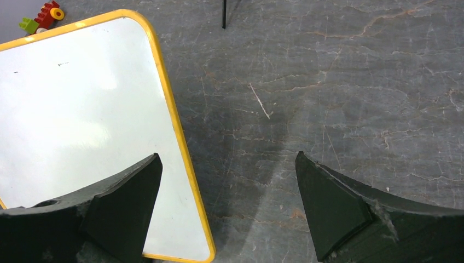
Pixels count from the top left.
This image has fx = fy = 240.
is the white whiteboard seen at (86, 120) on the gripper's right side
No
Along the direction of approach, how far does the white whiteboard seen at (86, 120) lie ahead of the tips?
Roughly 8.3 cm ahead of the tips.
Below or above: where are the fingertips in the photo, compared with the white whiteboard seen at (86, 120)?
In the photo, the fingertips are below the white whiteboard seen at (86, 120).
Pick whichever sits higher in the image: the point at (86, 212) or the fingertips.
The fingertips are higher in the image.
